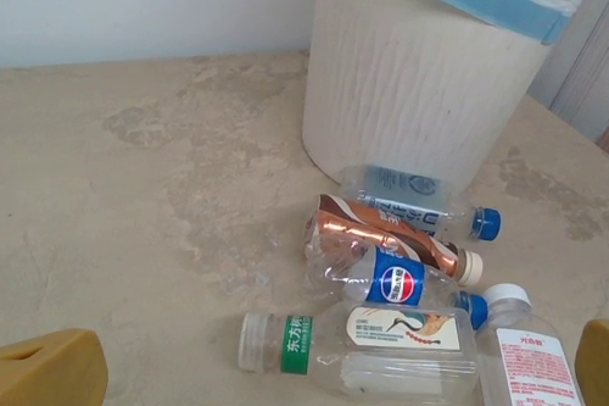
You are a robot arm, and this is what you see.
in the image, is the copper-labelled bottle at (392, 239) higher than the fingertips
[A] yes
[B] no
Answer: A
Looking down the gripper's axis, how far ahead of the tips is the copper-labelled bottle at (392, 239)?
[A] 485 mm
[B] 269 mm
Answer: B
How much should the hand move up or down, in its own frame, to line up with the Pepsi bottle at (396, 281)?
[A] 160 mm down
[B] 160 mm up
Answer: A
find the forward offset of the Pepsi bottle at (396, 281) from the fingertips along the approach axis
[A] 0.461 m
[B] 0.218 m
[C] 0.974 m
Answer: B
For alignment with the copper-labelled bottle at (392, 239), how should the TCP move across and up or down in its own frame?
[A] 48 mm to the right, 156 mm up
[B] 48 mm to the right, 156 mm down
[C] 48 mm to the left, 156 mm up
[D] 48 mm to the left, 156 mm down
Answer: B
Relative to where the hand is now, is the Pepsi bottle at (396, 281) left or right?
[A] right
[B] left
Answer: A
